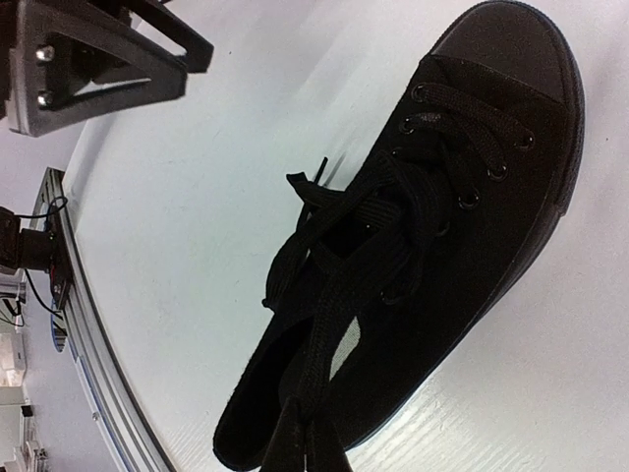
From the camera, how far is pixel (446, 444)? 5.5 in
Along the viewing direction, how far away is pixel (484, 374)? 5.4 in
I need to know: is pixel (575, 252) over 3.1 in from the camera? Yes
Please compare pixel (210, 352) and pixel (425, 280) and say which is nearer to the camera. Pixel (425, 280)
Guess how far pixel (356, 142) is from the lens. 7.6 in
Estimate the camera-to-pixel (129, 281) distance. 12.4 in
